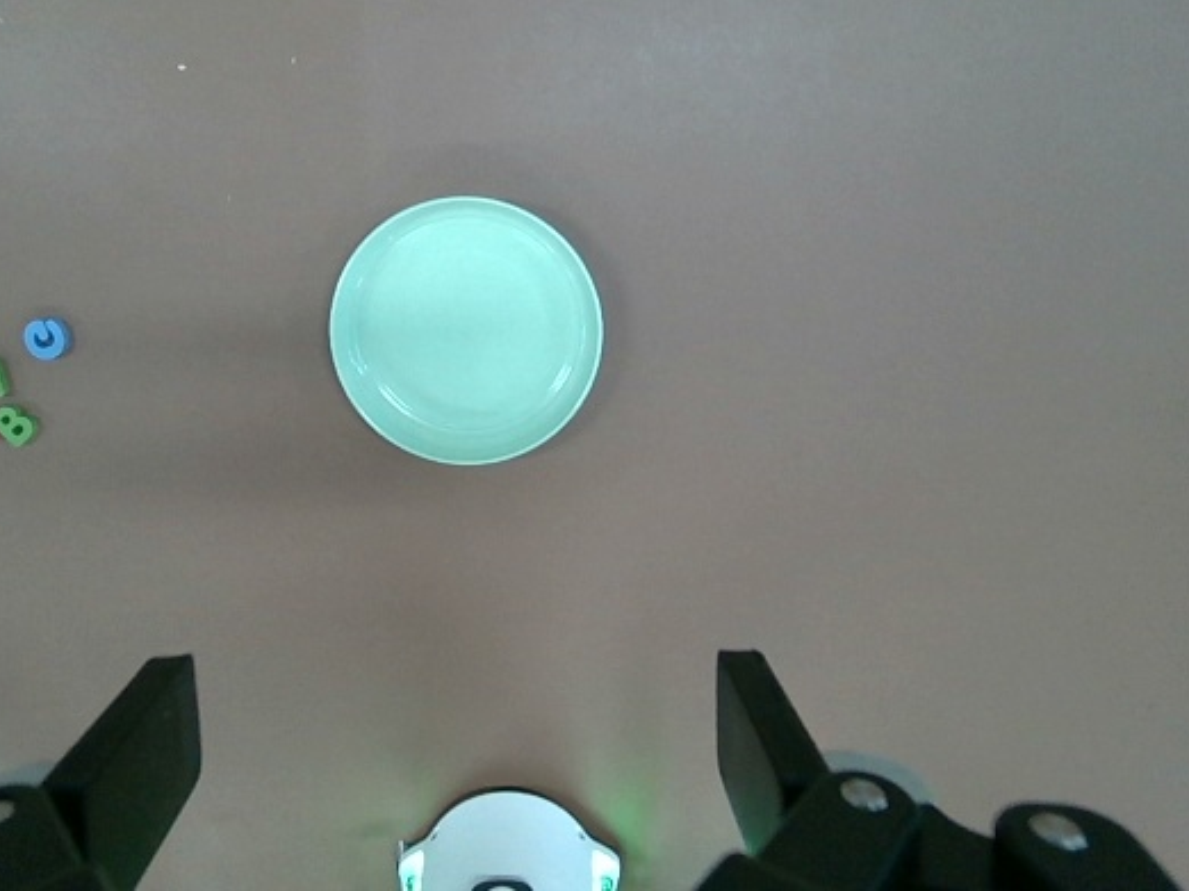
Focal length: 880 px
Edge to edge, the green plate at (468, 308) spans 198 mm.
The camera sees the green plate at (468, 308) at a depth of 658 mm.
